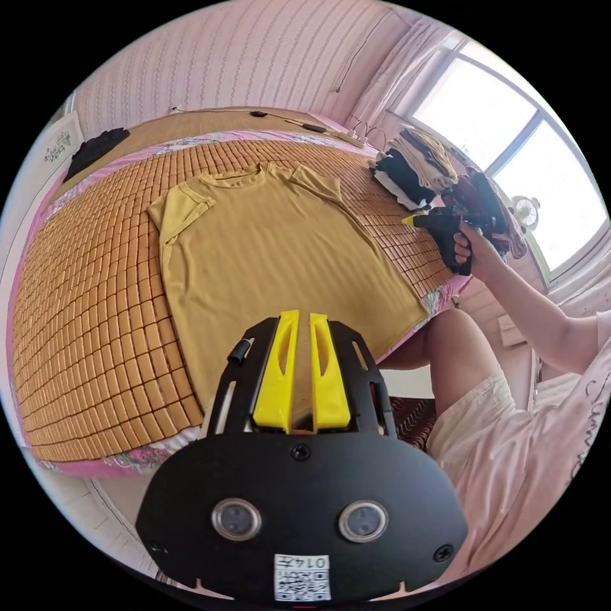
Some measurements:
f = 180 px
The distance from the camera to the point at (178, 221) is 12 inches.
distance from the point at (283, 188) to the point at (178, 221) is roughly 12 inches
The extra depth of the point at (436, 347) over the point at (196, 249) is 5 inches.
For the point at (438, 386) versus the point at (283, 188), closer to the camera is the point at (438, 386).
